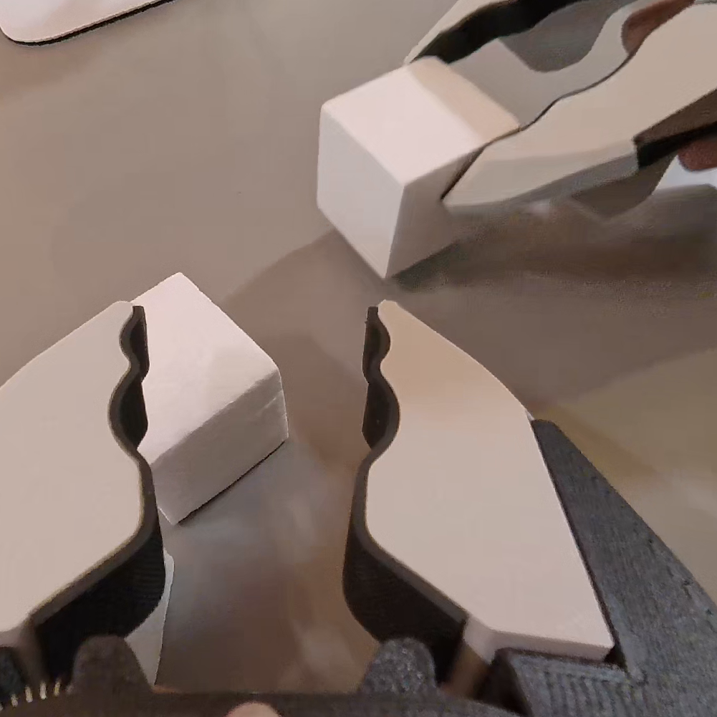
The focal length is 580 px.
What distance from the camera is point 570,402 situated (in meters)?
0.216

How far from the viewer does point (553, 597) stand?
0.071m

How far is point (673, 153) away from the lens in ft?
0.639

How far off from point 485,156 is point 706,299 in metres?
0.113

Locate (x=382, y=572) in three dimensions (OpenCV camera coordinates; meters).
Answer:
(0.002, 0.026, 0.072)

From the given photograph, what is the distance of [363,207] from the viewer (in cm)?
20.9

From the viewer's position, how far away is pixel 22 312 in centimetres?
22.3

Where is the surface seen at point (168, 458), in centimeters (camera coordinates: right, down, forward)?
(-5.2, 2.7, 14.9)

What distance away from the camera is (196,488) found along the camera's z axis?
17.1 cm

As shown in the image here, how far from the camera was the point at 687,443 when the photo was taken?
21.0cm

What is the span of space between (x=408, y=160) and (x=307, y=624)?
0.145 meters

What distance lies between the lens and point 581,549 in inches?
3.03

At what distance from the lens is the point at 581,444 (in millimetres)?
207

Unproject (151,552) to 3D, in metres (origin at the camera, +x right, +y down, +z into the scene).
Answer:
(-0.027, 0.025, 0.071)
